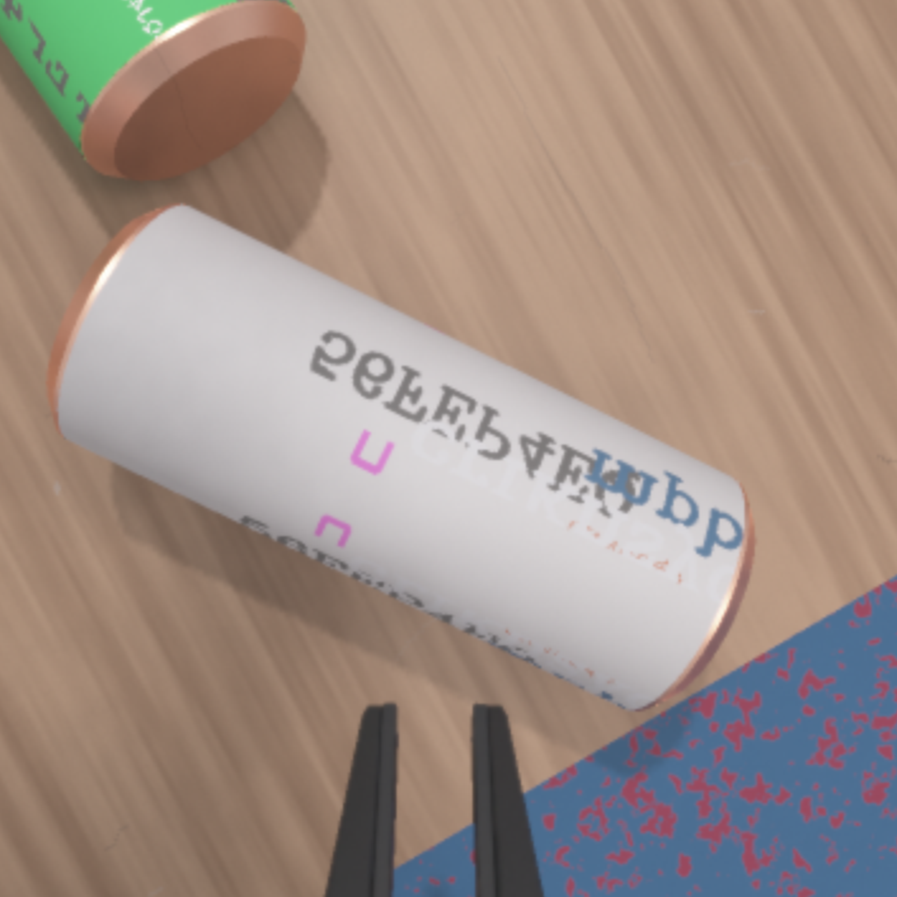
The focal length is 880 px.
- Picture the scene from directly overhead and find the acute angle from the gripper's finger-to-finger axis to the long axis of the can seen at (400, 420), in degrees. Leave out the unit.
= 26
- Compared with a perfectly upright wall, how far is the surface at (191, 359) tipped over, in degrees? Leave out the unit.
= 87
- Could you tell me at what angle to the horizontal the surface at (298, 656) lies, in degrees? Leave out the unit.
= 0
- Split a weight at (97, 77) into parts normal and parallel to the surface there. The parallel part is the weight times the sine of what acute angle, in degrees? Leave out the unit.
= 34
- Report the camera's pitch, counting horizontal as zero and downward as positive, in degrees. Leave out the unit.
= 86
